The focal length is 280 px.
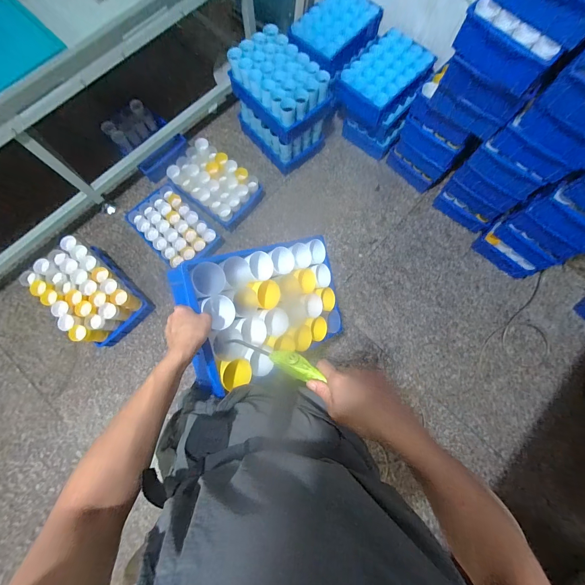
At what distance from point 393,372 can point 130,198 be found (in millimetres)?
1585

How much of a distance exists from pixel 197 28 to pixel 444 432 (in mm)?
2502

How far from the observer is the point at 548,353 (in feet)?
4.191

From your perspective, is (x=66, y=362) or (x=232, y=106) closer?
(x=66, y=362)

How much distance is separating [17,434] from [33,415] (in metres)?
0.089

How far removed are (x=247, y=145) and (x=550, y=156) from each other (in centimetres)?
135.1

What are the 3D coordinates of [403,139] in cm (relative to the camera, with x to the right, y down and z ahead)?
(53.4, -73.5, 136.0)

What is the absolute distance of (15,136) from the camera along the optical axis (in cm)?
100.5

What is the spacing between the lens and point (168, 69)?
1.632 meters

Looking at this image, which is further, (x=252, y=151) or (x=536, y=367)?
(x=252, y=151)

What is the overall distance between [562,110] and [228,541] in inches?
51.90

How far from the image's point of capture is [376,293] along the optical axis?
1.346 metres

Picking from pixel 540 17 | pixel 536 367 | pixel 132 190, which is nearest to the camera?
pixel 540 17

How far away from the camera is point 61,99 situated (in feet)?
3.341

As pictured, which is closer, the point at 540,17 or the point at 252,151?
the point at 540,17

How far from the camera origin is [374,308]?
52.52 inches

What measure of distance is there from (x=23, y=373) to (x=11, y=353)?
0.350 ft

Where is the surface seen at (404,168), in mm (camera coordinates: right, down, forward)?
(579, -642, 1469)

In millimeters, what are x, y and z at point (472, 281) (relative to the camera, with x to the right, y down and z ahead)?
(868, -51, 1365)

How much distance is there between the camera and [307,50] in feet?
4.747

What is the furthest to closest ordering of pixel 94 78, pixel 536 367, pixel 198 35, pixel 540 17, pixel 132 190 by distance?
pixel 198 35, pixel 132 190, pixel 536 367, pixel 94 78, pixel 540 17

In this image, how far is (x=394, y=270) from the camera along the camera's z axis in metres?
1.375

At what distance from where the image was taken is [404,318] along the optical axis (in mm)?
1317
